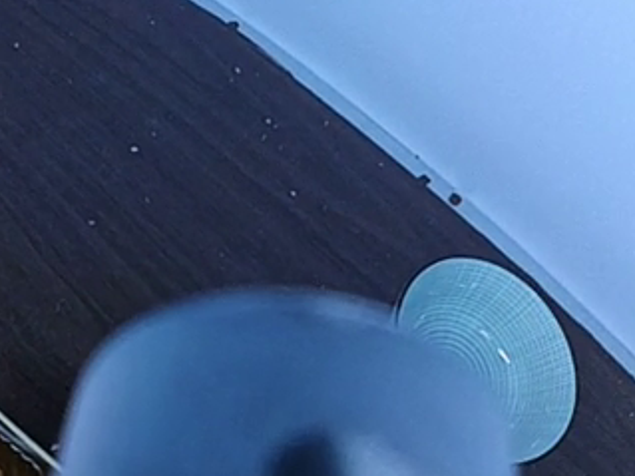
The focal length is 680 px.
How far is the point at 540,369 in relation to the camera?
0.35m

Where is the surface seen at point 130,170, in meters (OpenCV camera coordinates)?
(-0.105, -0.039, 0.371)

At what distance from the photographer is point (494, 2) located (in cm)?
38.9

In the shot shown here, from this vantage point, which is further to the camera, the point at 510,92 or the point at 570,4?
the point at 510,92

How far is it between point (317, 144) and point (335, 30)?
0.292ft

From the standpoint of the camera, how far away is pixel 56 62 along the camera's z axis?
1.294 feet

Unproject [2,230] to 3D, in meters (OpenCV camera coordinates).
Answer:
(-0.161, -0.006, 0.322)

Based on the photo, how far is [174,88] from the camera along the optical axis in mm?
418

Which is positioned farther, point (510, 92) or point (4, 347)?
point (510, 92)

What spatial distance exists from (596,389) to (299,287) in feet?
0.71

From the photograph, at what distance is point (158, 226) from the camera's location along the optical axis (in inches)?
14.15

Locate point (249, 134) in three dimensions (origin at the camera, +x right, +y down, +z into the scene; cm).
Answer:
(-4.2, -6.5, 42.0)

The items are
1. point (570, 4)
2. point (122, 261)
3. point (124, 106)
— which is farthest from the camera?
point (124, 106)

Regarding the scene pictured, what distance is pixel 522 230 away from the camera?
18.54 inches

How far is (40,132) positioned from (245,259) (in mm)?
139

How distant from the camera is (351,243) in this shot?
404 mm

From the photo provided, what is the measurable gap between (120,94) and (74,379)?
0.19 m

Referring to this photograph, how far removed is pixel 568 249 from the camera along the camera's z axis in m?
0.46

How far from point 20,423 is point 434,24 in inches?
13.24

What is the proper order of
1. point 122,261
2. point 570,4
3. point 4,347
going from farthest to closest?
point 570,4, point 122,261, point 4,347

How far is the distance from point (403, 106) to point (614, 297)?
0.667 ft

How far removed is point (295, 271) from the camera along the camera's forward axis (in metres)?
0.38
